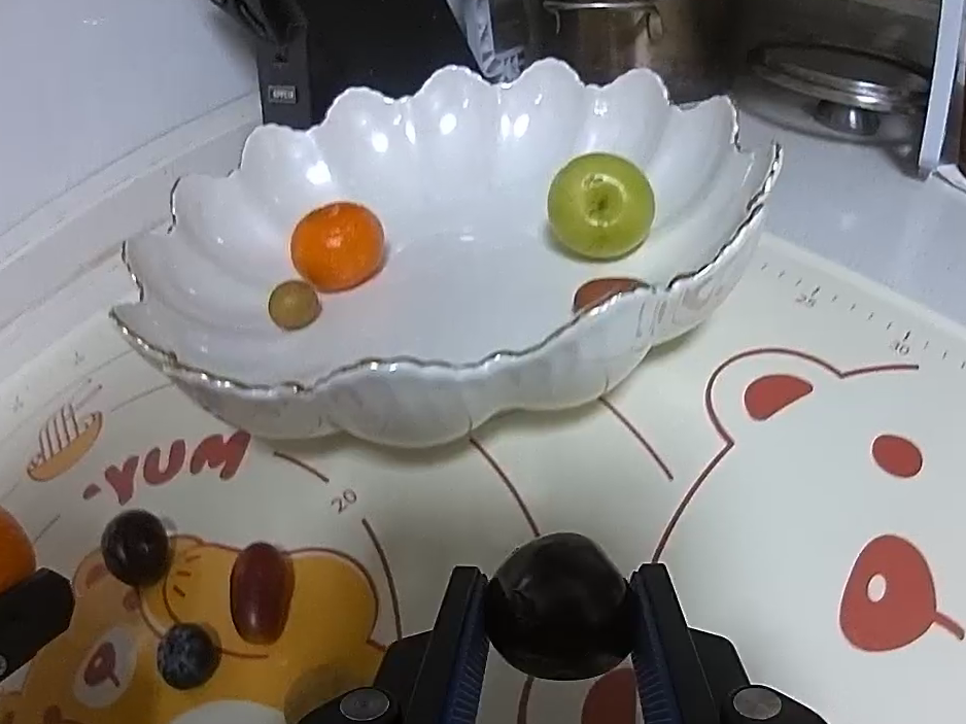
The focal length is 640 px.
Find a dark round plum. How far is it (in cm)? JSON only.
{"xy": [559, 606], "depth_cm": 10.8}
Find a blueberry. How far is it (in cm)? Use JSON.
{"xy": [185, 654], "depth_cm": 16.0}
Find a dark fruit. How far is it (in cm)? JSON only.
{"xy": [134, 546], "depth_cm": 18.3}
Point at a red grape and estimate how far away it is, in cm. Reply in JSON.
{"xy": [261, 587], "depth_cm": 17.5}
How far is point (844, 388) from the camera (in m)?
0.235
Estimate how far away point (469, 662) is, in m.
0.095
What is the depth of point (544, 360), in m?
0.167
